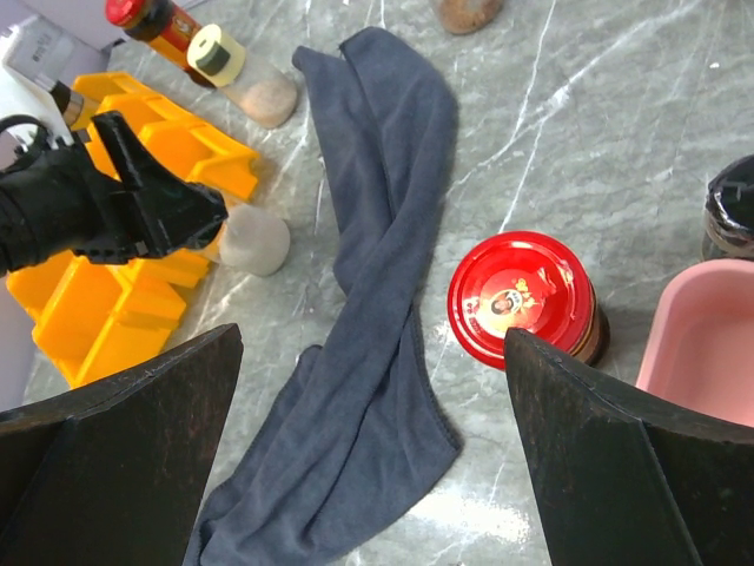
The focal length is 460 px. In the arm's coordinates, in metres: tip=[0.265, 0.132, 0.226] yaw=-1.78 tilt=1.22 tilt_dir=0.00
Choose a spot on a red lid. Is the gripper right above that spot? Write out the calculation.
Red lid: pixel (520, 280)
Where the gripper would land: (535, 381)
Gap right in the image ≈ 0.028 m, ignoring height (the point only appears left of the landing spot because of the viewpoint)
Gap up in the image ≈ 0.036 m
Image right, in the arm's axes = (cos(yaw), sin(yaw)) = (cos(-1.78), sin(-1.78)) = (-0.208, -0.978)
Image up, in the arm's axes = (-sin(yaw), cos(yaw)) = (0.978, -0.208)
Move = gap right · image right + gap up · image up = 0.028 · (-0.208, -0.978) + 0.036 · (0.978, -0.208) = (0.029, -0.035) m
Goal = tip + move = (0.265, 0.132) + (0.029, -0.035) = (0.294, 0.097) m
Distance to move = √(0.029² + (-0.035)²) = 0.045 m
Lined up (within 0.02 m)? 0.045 ≥ 0.02, so no
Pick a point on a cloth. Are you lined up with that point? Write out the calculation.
Cloth: pixel (355, 442)
Where the gripper would land: (535, 381)
Gap right in the image ≈ -0.144 m
Gap up in the image ≈ -0.045 m
Image right, in the arm's axes = (cos(yaw), sin(yaw)) = (cos(-1.78), sin(-1.78)) = (-0.208, -0.978)
Image up, in the arm's axes = (-sin(yaw), cos(yaw)) = (0.978, -0.208)
Move = gap right · image right + gap up · image up = -0.144 · (-0.208, -0.978) + (-0.045) · (0.978, -0.208) = (-0.014, 0.150) m
Goal = tip + move = (0.265, 0.132) + (-0.014, 0.150) = (0.251, 0.282) m
Distance to move = √((-0.014)² + 0.150²) = 0.151 m
Lined up (within 0.02 m)? 0.151 ≥ 0.02, so no
